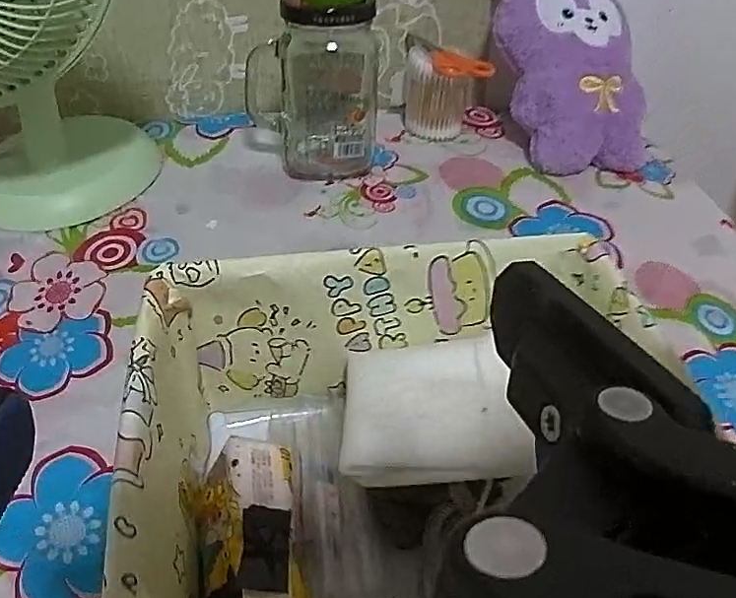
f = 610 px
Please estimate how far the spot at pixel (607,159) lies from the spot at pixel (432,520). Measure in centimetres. 38.3 centimetres
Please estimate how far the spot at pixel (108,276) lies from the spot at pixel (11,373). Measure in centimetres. 9.8 centimetres
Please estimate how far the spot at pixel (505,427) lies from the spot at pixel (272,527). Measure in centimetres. 8.8 centimetres
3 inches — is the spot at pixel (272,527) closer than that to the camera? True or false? false
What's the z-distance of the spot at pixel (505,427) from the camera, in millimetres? 212 millimetres
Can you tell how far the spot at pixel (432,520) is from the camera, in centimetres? 23.2 centimetres
